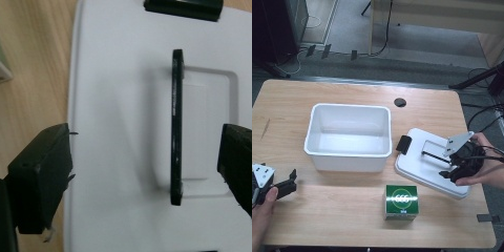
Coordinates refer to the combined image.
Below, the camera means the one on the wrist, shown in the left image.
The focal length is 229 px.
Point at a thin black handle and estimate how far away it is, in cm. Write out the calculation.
Pixel: (176, 126)
Edges: (176, 205), (177, 49)
Size in pixels = sqrt((177 - 176)^2 + (205 - 49)^2) = 156 px
Actual size: about 10.3 cm
Depth = focal length * actual size / size in pixels = 229 * 10.3 / 156 = 15.1 cm
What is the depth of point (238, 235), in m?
0.195
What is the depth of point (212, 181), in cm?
19.7
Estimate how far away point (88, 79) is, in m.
0.175
